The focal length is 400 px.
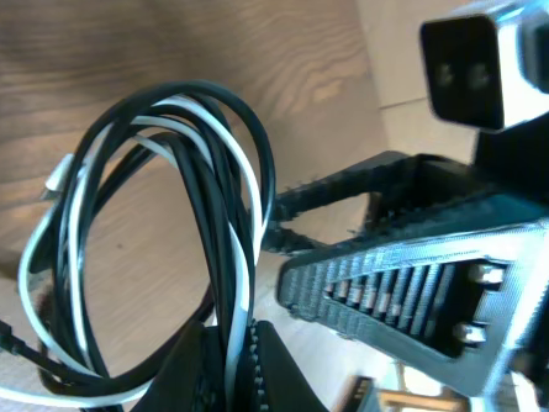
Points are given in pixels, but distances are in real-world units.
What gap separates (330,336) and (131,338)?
31.6 centimetres

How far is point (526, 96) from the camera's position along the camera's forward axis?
0.134m

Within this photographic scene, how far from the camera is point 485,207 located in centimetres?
13.4

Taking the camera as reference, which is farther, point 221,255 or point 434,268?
point 434,268

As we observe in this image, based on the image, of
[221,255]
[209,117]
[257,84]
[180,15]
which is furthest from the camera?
[257,84]

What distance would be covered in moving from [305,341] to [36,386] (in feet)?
1.039

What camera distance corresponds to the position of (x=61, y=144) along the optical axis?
0.249m

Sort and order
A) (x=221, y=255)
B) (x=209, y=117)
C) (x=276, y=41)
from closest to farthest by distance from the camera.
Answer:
(x=221, y=255) < (x=209, y=117) < (x=276, y=41)

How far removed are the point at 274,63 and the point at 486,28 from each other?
37.9cm

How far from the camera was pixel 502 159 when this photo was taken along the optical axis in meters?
0.170

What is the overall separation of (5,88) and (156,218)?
0.450ft

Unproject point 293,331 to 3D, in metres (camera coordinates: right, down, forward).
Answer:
(0.019, 0.142, 0.462)

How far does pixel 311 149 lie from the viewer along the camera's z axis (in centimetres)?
54.1

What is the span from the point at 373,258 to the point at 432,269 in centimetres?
1.9

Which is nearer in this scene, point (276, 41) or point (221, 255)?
point (221, 255)

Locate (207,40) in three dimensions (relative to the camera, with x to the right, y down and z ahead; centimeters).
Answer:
(-6.6, -16.2, 38.4)

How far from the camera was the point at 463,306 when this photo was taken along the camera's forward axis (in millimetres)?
134

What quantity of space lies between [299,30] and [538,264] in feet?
1.617

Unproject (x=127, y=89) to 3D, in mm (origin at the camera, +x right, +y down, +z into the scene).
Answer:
(-114, -90, 298)

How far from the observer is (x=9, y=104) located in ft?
0.733

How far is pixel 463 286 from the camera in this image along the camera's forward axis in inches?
5.18

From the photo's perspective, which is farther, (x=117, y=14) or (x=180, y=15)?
(x=180, y=15)

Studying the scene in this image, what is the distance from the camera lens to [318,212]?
1.765 ft
